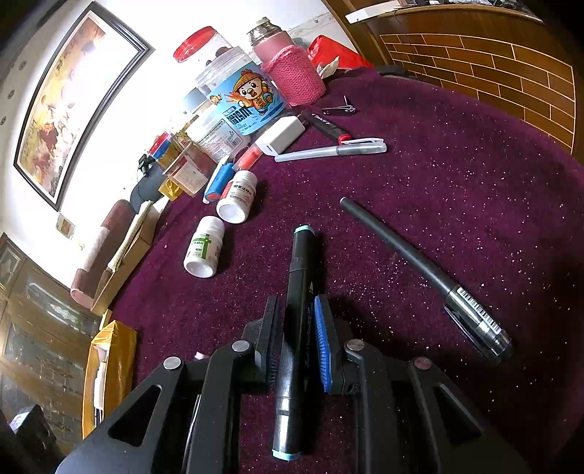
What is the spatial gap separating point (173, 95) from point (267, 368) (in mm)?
1768

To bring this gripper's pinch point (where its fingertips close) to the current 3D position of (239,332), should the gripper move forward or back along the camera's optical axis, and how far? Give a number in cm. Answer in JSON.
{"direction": "forward", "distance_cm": 2.5}

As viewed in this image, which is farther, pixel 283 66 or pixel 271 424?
pixel 283 66

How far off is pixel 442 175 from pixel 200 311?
23.2 centimetres

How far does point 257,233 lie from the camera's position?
0.207 meters

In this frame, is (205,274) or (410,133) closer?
(410,133)

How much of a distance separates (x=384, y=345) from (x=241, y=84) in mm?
354

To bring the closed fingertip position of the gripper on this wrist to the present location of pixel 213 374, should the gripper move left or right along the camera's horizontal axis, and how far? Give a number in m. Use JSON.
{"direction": "left", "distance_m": 0.027}

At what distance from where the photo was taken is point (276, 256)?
176 mm

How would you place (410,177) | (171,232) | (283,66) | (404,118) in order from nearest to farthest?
(410,177), (404,118), (283,66), (171,232)

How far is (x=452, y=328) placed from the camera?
3.16 inches

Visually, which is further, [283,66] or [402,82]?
[283,66]

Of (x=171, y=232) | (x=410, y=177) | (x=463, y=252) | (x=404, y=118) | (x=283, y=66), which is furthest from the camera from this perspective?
(x=171, y=232)

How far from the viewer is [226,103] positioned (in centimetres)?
28.3

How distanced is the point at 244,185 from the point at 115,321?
267 millimetres

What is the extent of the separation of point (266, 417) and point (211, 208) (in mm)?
281

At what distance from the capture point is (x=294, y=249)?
151mm

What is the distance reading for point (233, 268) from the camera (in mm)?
200

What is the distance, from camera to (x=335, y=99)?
0.884 ft

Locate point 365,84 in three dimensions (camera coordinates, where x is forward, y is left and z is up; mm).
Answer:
(211, -87, 199)

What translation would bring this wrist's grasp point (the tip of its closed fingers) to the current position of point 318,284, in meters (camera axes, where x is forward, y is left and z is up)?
(0.010, -0.015, 0.013)

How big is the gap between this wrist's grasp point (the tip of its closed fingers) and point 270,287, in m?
0.038

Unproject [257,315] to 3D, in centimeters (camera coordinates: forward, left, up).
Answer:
(15.4, 2.5, -4.9)

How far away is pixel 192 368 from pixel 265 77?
0.379m

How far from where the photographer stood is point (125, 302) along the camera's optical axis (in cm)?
37.1

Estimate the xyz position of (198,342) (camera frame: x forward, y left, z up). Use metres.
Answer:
(0.175, 0.085, -0.085)

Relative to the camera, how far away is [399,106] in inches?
6.79
